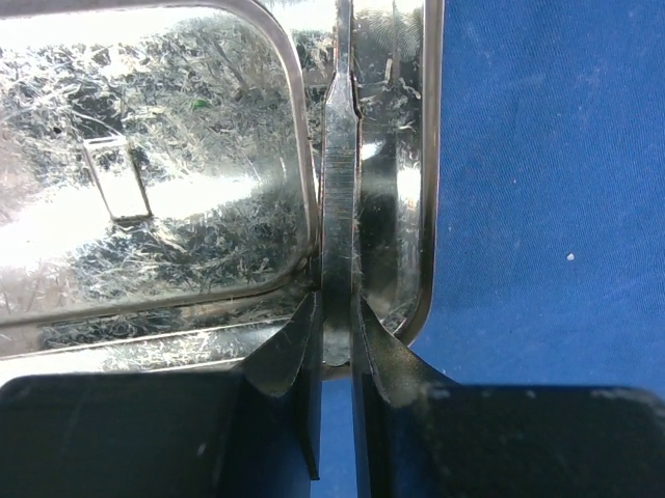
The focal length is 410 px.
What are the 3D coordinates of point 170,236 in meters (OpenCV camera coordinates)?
(-0.055, -0.006, 0.131)

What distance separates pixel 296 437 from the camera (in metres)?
0.065

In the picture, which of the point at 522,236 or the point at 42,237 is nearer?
the point at 42,237

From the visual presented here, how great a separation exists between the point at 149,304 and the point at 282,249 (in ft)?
0.166

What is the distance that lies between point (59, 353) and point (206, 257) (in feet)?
0.207

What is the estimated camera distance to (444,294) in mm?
155

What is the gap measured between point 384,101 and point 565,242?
0.087m

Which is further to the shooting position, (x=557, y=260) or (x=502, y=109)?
(x=557, y=260)

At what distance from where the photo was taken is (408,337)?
15.8 centimetres

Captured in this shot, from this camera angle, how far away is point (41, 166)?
0.116m

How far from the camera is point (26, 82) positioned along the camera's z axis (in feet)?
0.350

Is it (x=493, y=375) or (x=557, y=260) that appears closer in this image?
(x=557, y=260)

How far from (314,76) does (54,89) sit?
2.75 inches

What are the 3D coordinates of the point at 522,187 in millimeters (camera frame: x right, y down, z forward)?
(62, -23, 139)

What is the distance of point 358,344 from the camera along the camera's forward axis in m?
0.101

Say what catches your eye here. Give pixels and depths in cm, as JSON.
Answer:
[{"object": "small rectangular shiny steel tray", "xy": [157, 156], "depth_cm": 11.9}, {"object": "thin flat steel instrument", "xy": [338, 208], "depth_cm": 13.3}]

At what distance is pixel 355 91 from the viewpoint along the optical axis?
0.119 metres

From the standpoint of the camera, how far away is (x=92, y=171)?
0.119 meters
